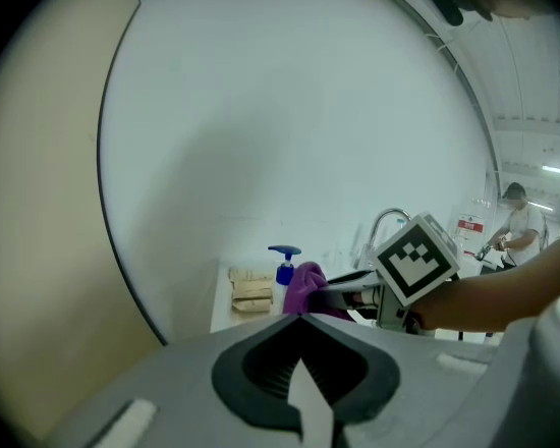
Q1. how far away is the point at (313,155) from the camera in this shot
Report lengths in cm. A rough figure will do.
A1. ~45 centimetres

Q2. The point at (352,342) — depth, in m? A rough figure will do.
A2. ~0.06 metres

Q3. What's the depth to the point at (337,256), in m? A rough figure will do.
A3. ~0.51 metres

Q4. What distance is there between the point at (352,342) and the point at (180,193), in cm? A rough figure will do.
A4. ~46 centimetres

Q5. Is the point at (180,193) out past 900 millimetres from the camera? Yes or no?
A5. no

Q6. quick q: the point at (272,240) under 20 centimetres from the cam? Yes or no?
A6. no

